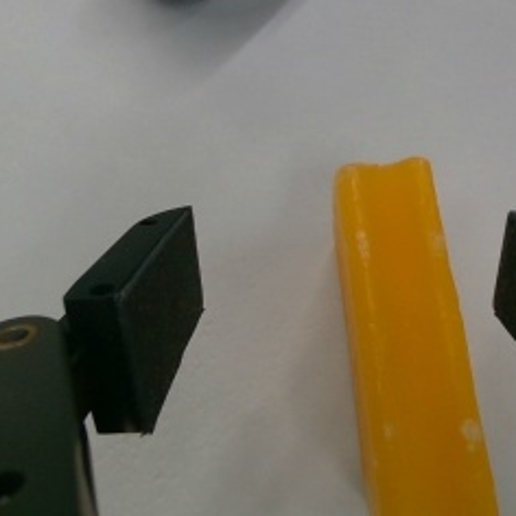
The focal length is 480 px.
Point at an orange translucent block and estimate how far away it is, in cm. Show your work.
Position in the image: (420, 434)
Edge pixels: (351, 351), (461, 332)
Span in pixels = sqrt((461 - 351)^2 + (351 - 332)^2) = 112 px
Actual span ≈ 3.0 cm
Depth = focal length * actual span / span in pixels = 480 * 3.0 / 112 = 12.9 cm
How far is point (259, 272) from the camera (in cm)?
20.2
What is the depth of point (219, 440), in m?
0.182
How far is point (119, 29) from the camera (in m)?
0.241
